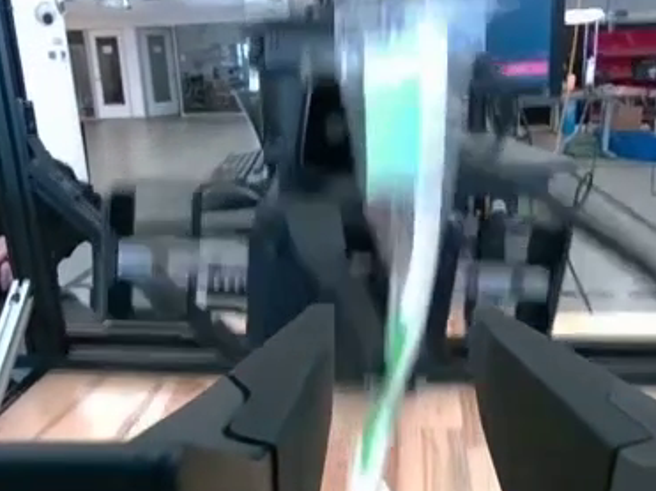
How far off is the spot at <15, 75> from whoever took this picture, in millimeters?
563 millimeters.
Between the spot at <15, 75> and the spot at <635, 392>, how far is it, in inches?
24.8 inches.
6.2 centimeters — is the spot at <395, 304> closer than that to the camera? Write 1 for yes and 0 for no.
0
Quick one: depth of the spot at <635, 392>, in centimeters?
7.0 centimeters.
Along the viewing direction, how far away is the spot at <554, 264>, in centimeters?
23.9 centimeters.
